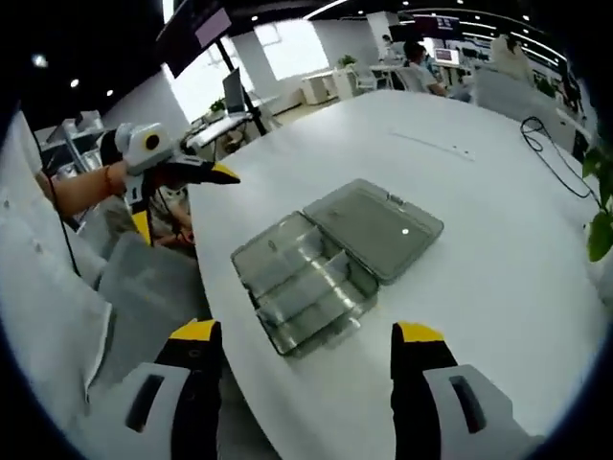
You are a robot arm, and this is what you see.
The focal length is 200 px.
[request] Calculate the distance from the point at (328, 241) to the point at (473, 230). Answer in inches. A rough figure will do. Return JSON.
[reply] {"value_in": 8}
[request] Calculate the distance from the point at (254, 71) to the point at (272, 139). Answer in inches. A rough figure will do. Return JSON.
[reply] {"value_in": 184}
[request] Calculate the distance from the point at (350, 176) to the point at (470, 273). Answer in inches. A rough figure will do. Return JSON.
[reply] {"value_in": 11}
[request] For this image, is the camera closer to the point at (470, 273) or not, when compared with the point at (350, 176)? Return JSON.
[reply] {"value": true}
